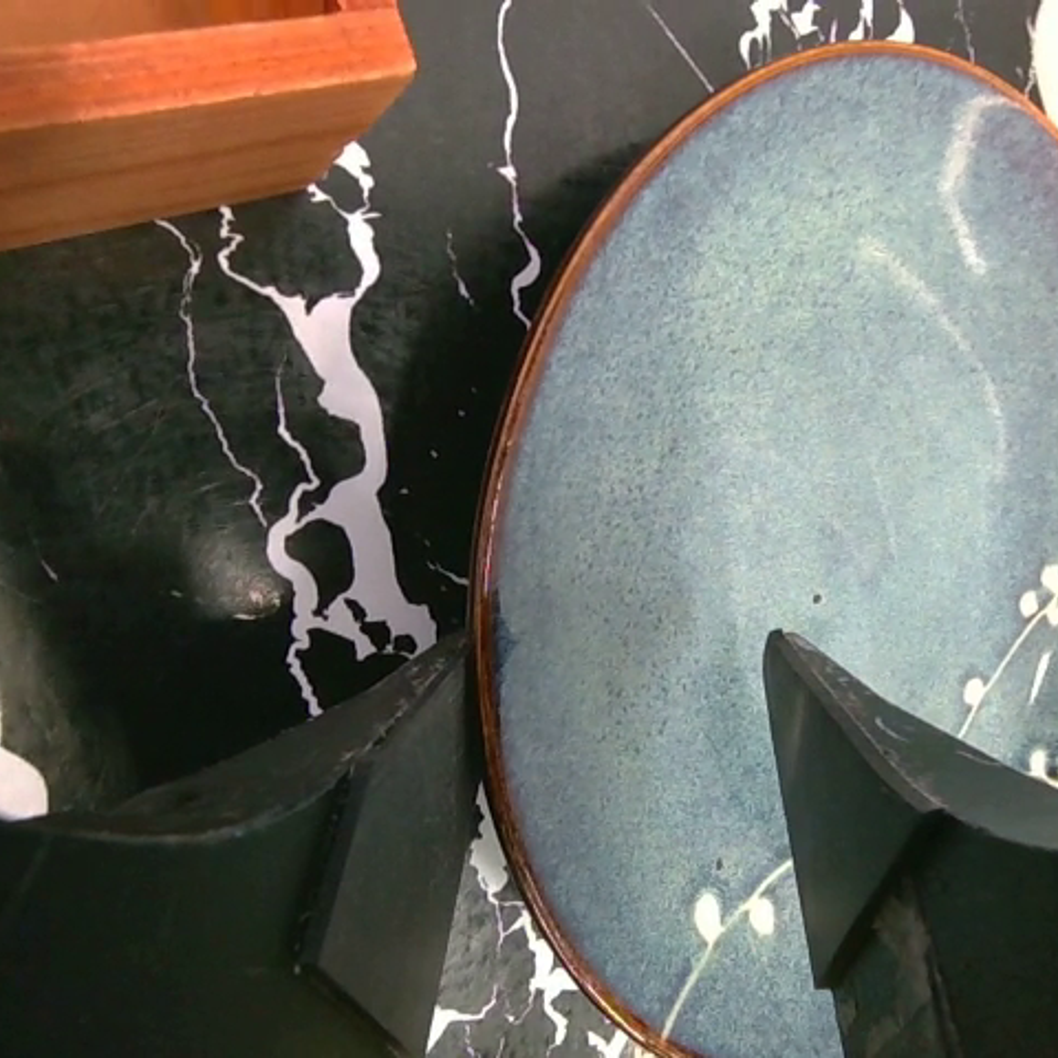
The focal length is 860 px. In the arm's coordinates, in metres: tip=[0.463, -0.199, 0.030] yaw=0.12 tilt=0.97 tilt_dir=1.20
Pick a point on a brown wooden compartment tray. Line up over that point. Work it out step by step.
Brown wooden compartment tray: at (150, 111)
Going straight down, the gripper lands at: (620, 647)
Gap right in the image ≈ -0.074 m
Gap up in the image ≈ 0.061 m
Image right, in the arm's axes = (cos(yaw), sin(yaw)) = (cos(0.12), sin(0.12)) = (0.993, 0.120)
Image up, in the arm's axes = (-sin(yaw), cos(yaw)) = (-0.120, 0.993)
Move = gap right * image right + gap up * image up = -0.074 * (0.993, 0.120) + 0.061 * (-0.120, 0.993) = (-0.081, 0.052) m
Target = tip + move = (0.463, -0.199) + (-0.081, 0.052) = (0.382, -0.147) m
Distance to move = sqrt((-0.081)^2 + 0.052^2) = 0.096 m
Already lined up (within 0.02 m)? 0.096 >= 0.02, so no
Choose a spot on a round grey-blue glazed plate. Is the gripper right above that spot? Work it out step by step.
Round grey-blue glazed plate: at (856, 441)
Going straight down, the gripper lands at: (620, 647)
Gap right in the image ≈ 0.066 m
Gap up in the image ≈ 0.038 m
Image right, in the arm's axes = (cos(yaw), sin(yaw)) = (cos(0.12), sin(0.12)) = (0.993, 0.120)
Image up, in the arm's axes = (-sin(yaw), cos(yaw)) = (-0.120, 0.993)
Move = gap right * image right + gap up * image up = 0.066 * (0.993, 0.120) + 0.038 * (-0.120, 0.993) = (0.061, 0.046) m
Target = tip + move = (0.463, -0.199) + (0.061, 0.046) = (0.524, -0.153) m
Distance to move = sqrt(0.061^2 + 0.046^2) = 0.076 m
Lined up (within 0.02 m)? 0.076 >= 0.02, so no
